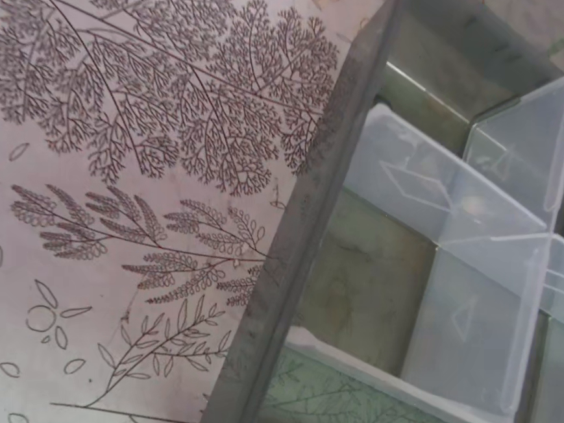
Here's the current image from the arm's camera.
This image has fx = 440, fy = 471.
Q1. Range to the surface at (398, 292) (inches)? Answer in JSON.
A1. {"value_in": 7.4}

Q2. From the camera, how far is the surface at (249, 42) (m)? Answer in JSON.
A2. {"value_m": 0.182}

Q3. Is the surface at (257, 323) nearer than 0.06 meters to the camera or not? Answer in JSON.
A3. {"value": false}

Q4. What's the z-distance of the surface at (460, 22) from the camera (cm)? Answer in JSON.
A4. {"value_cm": 16.9}

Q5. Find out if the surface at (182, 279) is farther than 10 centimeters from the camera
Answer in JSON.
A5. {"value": true}

